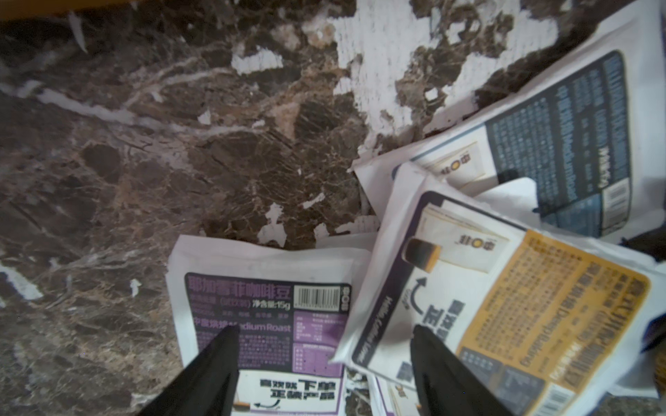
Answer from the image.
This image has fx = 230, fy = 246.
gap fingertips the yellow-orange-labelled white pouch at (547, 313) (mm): 95
